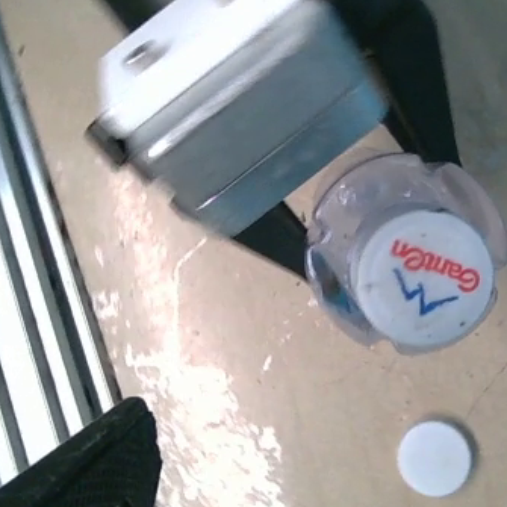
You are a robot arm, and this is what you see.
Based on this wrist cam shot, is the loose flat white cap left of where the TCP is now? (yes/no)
No.
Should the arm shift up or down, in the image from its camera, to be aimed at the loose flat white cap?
down
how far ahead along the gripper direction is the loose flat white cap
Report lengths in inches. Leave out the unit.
6.1
